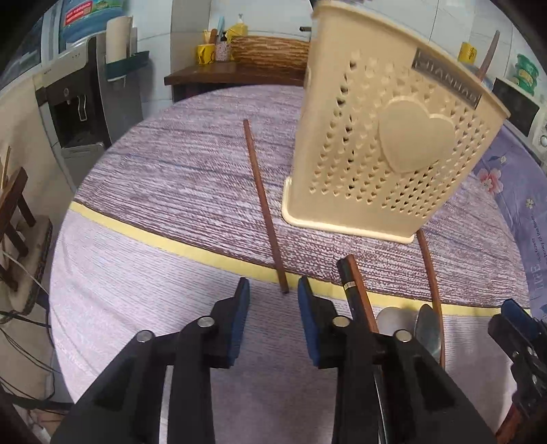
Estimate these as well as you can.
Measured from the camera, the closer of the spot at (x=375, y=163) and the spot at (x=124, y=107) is the spot at (x=375, y=163).
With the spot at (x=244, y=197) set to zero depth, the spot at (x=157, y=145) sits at 41 mm.
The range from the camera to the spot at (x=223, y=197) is 177 mm.
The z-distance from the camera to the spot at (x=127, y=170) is 187 mm.
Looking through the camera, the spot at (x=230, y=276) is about 134 mm away.
